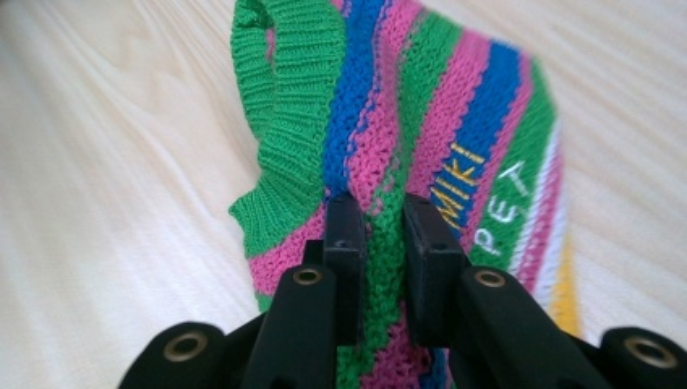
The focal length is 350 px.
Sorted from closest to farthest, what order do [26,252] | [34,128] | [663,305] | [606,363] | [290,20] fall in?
[606,363]
[290,20]
[663,305]
[26,252]
[34,128]

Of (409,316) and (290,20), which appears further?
(290,20)

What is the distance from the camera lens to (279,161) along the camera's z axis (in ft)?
0.340

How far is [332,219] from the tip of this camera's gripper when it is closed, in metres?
0.031

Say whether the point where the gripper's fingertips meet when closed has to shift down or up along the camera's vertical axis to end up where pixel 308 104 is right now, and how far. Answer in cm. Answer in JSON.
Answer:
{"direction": "up", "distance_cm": 3.3}

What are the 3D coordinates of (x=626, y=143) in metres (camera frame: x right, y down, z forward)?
(0.127, -0.023, 0.157)

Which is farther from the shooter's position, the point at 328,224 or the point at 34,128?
the point at 34,128

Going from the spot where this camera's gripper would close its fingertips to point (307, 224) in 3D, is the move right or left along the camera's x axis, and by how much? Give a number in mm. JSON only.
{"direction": "left", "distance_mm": 19}

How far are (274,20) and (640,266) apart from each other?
0.167m

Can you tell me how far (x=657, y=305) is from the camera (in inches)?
5.29

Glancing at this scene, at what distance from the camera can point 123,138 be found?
7.26 inches

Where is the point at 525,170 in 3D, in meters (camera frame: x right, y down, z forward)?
(0.069, -0.009, 0.133)

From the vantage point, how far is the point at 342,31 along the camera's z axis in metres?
0.110

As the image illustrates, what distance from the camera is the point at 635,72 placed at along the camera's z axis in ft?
0.550

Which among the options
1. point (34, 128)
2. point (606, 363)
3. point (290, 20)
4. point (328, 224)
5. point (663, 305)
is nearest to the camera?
point (606, 363)

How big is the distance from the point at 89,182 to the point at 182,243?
64mm

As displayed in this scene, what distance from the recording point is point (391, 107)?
10.1 cm

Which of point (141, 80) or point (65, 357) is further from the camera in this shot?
point (141, 80)

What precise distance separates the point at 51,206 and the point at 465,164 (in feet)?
0.652

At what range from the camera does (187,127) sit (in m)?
0.183

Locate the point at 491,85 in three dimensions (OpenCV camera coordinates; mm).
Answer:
(62, -46, 147)

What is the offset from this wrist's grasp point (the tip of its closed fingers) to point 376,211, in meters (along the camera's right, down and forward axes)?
(0.000, -0.002, -0.021)

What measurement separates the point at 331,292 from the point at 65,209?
0.176 metres

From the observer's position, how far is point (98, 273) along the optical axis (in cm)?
16.2

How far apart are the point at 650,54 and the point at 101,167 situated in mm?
279

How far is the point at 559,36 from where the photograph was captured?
0.586 feet

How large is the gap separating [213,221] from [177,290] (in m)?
0.034
